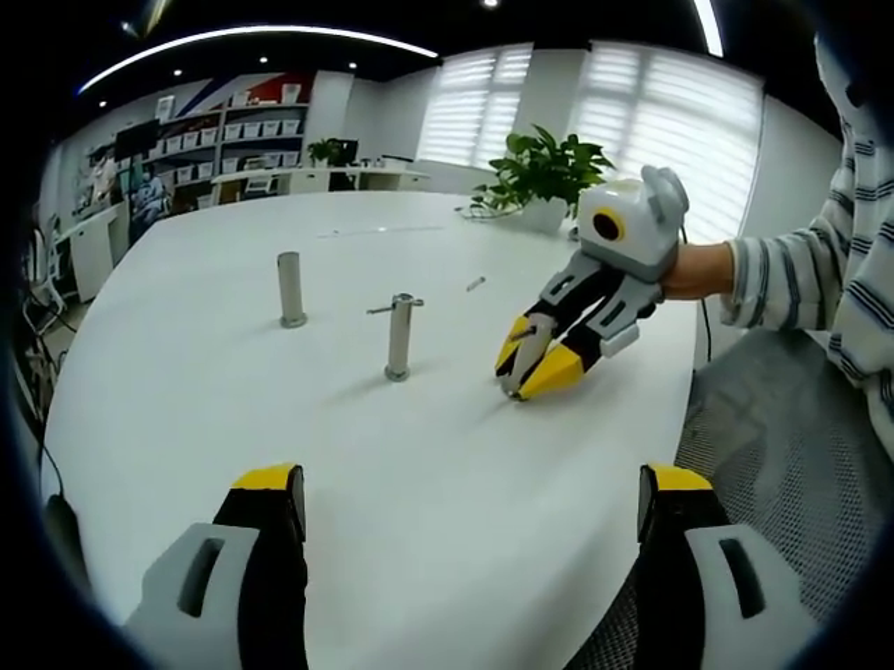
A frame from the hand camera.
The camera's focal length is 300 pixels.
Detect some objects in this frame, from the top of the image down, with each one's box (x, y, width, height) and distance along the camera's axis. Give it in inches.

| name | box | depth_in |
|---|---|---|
| white storage bin | [282, 119, 18, 16] | 124.4 |
| green potted plant | [471, 124, 142, 109] | 30.6 |
| green potted plant | [307, 138, 34, 30] | 96.1 |
| white desk | [211, 166, 218, 39] | 84.1 |

